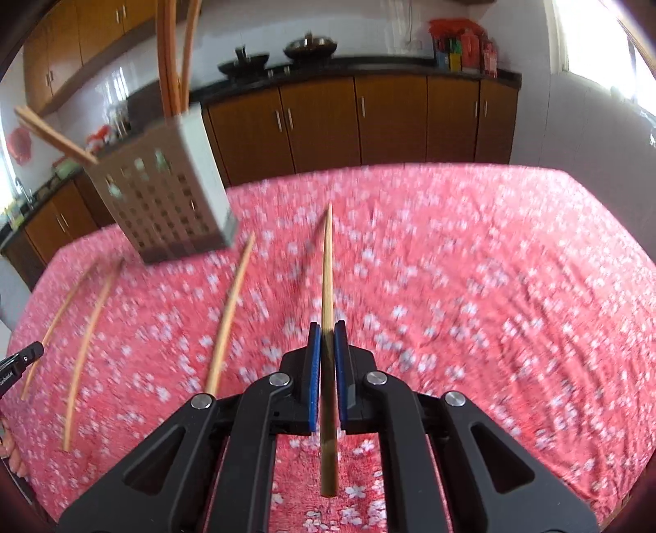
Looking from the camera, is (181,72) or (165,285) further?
(165,285)

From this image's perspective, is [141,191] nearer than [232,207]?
Yes

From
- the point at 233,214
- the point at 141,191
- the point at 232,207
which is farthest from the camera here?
the point at 232,207

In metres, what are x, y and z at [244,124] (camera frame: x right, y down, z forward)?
(-0.434, -0.746, 1.127)

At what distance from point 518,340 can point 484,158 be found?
5.830 feet

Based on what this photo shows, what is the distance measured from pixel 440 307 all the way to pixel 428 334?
26 mm

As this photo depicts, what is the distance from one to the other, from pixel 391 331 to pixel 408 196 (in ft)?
0.621

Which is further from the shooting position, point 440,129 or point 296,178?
point 440,129

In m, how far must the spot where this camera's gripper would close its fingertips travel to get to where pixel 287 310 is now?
0.070

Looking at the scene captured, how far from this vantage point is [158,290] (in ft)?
0.735

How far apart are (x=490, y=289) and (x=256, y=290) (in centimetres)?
19.9

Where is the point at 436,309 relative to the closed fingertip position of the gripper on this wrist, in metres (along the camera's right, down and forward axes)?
(0.081, -0.004, 0.047)

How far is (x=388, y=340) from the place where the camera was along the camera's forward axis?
16.4 cm

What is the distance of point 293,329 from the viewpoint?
179 millimetres

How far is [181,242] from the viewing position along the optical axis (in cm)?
24.4

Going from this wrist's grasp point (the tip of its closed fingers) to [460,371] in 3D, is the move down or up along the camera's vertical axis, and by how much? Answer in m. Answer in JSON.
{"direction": "down", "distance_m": 0.032}

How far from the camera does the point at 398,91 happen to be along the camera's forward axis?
1094 mm

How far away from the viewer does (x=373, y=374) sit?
73 mm

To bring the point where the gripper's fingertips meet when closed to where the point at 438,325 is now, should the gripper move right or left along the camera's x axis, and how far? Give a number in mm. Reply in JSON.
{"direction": "right", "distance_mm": 78}

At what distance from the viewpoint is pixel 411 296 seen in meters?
0.188

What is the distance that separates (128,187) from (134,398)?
193 mm

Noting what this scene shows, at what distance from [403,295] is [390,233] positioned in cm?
7.7

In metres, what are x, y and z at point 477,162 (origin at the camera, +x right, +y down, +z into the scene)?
(1.042, -0.721, 1.427)

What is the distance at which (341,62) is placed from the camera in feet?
4.481

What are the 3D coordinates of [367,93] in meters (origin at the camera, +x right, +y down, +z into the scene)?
(0.208, -0.909, 1.098)

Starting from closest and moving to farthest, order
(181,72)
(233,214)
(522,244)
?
(181,72) → (522,244) → (233,214)

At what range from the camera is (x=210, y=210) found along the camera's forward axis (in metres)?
0.225
